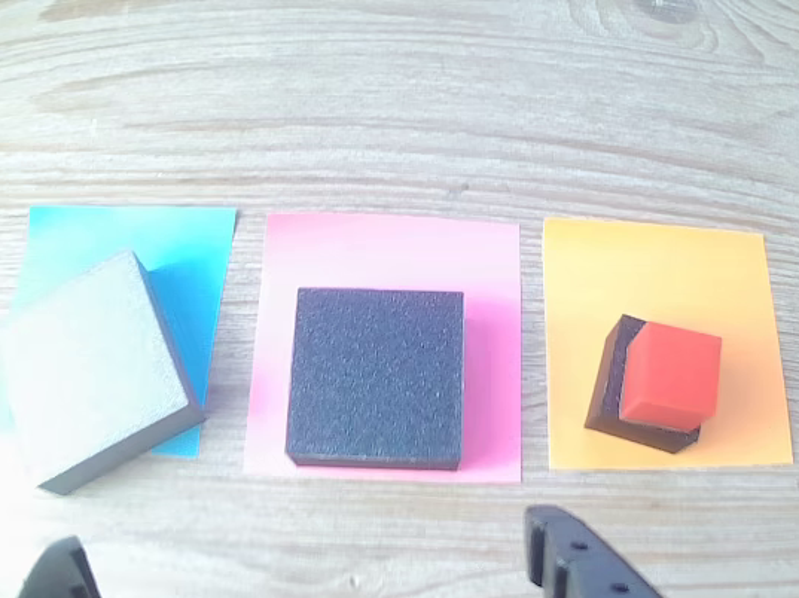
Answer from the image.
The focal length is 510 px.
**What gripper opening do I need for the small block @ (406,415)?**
Somewhere near 9.2 cm.

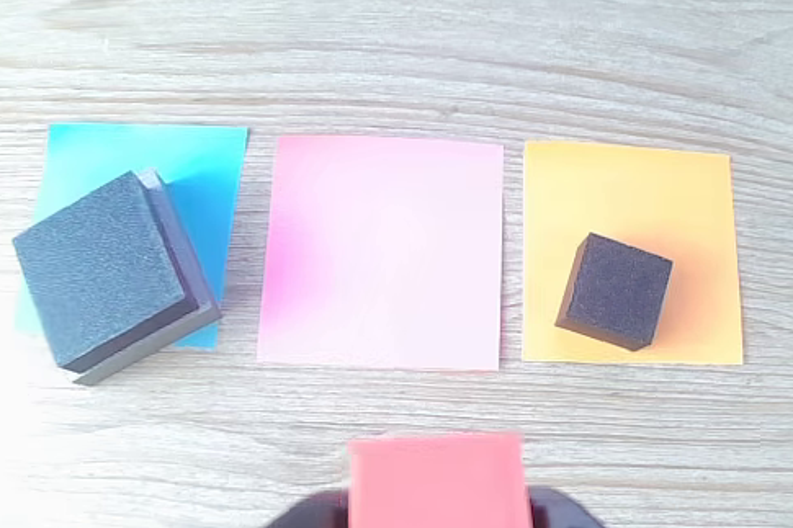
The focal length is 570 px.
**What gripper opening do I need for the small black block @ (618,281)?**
Somewhere near 5.3 cm.

